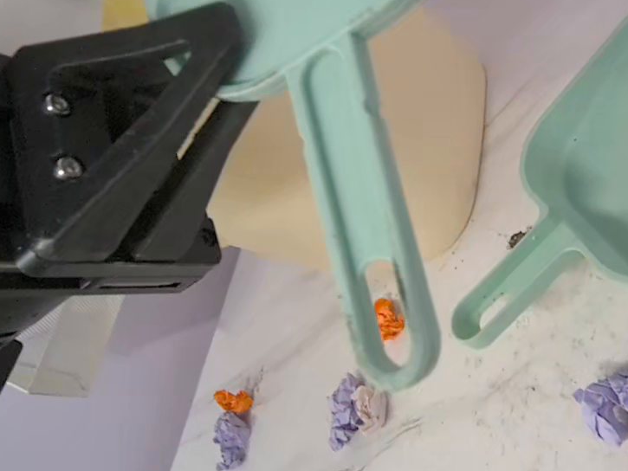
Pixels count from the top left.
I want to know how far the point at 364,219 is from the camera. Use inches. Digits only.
5.6
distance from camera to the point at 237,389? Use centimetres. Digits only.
67.7
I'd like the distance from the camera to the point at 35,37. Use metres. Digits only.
0.238
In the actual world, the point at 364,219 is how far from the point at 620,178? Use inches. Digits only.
8.9
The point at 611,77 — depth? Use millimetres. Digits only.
324
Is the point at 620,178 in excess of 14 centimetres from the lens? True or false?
true
